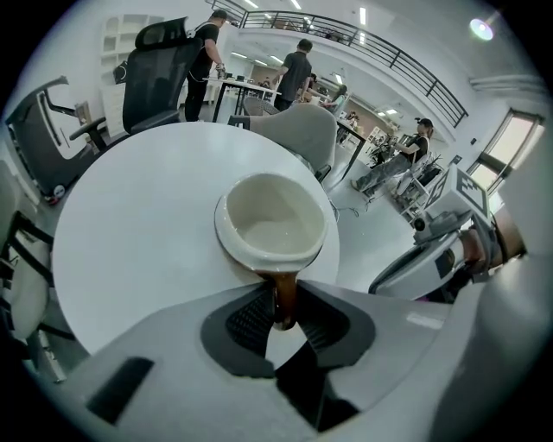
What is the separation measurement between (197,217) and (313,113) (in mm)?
735

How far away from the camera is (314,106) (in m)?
0.551

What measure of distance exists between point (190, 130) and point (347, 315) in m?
0.417

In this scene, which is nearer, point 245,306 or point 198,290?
point 245,306

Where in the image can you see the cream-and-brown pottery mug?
[272,216]

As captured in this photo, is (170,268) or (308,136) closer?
(170,268)

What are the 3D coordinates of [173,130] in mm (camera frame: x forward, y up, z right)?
(224, 211, -258)

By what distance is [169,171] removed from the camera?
6.75 inches

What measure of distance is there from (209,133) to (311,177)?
0.914 feet

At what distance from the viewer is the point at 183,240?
13.5cm

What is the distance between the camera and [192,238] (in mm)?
141

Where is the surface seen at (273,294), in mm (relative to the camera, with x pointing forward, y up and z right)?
(95, -61, -6)

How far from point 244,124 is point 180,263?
27.08 inches

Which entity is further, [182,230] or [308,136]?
[308,136]

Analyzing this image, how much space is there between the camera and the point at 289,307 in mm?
93

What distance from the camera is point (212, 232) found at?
15.7 cm

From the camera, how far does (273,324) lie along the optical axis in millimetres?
97

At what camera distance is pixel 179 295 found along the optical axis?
10.4cm
